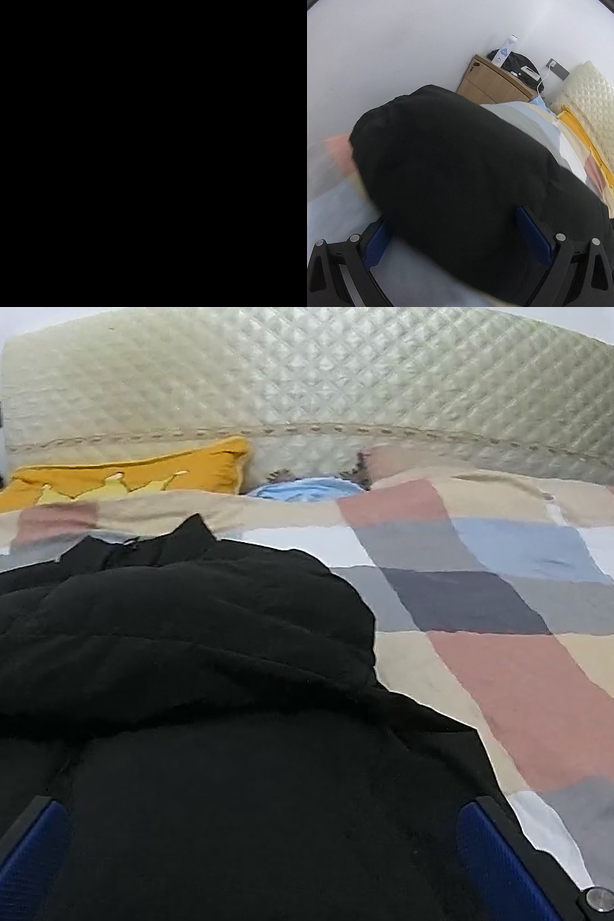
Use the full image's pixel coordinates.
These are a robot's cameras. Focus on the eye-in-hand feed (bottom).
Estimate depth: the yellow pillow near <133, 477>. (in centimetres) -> 87.1 cm.
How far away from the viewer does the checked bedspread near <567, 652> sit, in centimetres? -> 47.6 cm.
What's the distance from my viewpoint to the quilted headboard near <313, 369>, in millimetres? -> 978 mm.
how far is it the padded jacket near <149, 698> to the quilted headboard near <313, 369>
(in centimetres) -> 94.3 cm.
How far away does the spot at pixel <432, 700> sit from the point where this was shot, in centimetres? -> 39.7 cm.
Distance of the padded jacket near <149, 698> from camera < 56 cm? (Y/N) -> Y.
